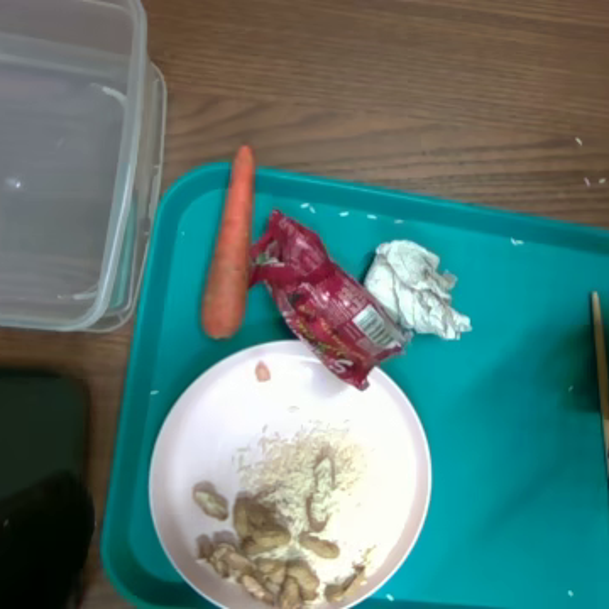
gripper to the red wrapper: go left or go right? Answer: Left
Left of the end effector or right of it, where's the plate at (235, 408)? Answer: Left
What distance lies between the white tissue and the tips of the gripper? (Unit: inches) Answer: 10.8 inches
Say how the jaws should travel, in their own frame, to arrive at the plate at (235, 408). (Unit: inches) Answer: Left 3.2 inches, then down 6.1 inches, then forward 9.3 inches
